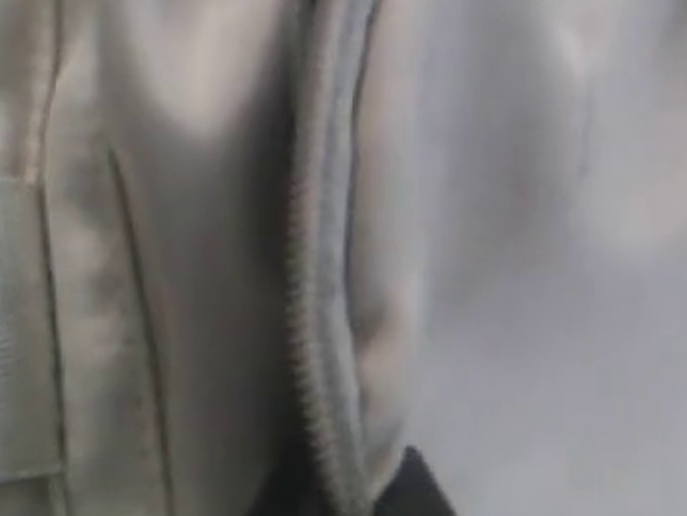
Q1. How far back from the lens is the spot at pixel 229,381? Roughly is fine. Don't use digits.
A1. twelve centimetres

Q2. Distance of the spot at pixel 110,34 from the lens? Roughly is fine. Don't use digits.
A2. twelve centimetres

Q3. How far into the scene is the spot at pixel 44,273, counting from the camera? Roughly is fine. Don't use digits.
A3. thirteen centimetres

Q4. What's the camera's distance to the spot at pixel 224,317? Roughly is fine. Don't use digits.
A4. twelve centimetres

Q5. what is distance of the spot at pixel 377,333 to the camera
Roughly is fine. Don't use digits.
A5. eleven centimetres

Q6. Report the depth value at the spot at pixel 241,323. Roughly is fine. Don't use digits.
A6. twelve centimetres

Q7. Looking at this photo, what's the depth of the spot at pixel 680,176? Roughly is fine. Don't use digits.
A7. eighteen centimetres

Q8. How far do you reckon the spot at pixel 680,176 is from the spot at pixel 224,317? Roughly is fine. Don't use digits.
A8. ten centimetres

